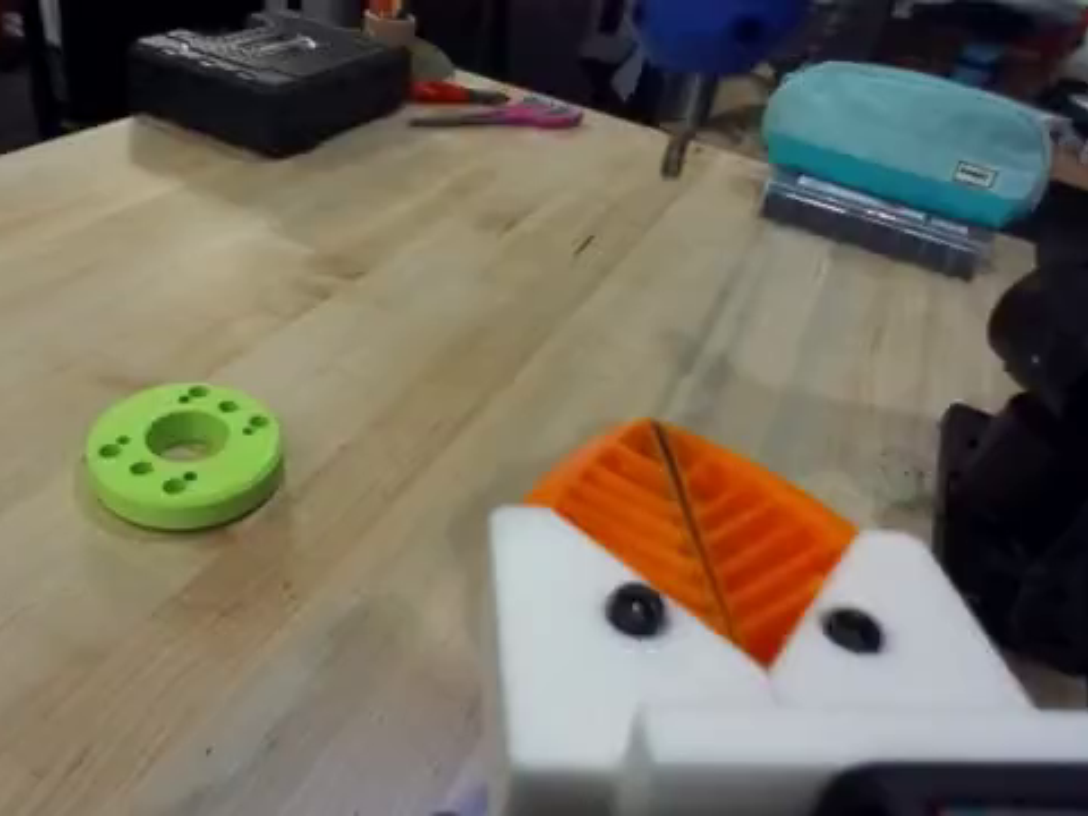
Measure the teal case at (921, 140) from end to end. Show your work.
True span ≈ 23.8 cm
Opposite edges: (774, 96), (1048, 179)
Span in pixels = √((1048 − 774)² + (179 − 96)²) = 286 px
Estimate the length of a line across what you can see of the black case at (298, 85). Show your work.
True span ≈ 26.5 cm
Opposite edges: (132, 85), (409, 85)
Span in pixels = 409 − 132 = 277 px
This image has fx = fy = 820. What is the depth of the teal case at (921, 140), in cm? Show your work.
Distance = focal length × true span ÷ span in pixels = 820 × 23.8 ÷ 286 = 68.2 cm
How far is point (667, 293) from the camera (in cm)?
61.7
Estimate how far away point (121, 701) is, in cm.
30.0
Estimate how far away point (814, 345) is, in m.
0.586
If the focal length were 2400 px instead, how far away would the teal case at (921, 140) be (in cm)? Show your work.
Distance = focal length × true span ÷ span in pixels = 2400 × 23.8 ÷ 286 = 199.7 cm
